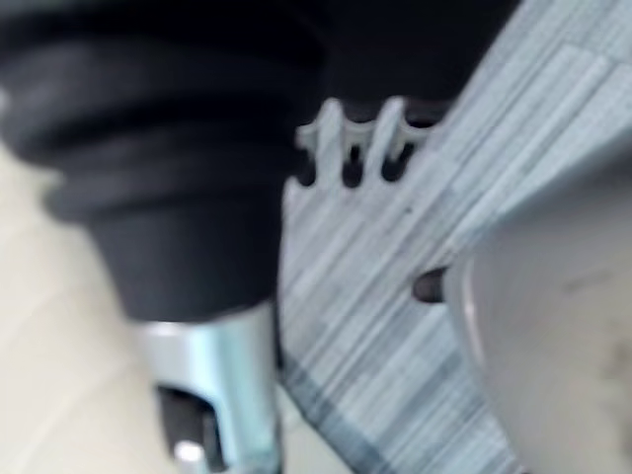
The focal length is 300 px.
Which is at a greater distance from the camera, the surface at column 441, row 96 or the surface at column 549, row 16? Use a full sentence.
Measured from the camera, the farther of the surface at column 441, row 96 and the surface at column 549, row 16 is the surface at column 549, row 16.

What is the depth value of the surface at column 579, row 348? No need to be exact. Use a full sentence.
The surface at column 579, row 348 has a depth from the camera of 4 centimeters.

which is nearer, the surface at column 298, row 311 or the surface at column 572, row 189
Use a full sentence.
Of the two, the surface at column 298, row 311 and the surface at column 572, row 189, the one nearest the camera is the surface at column 572, row 189.

Please report the distance between the lens and the surface at column 432, row 256. No need to be exact. Use a full sentence.
In camera coordinates, the surface at column 432, row 256 has a depth of 57 centimeters.

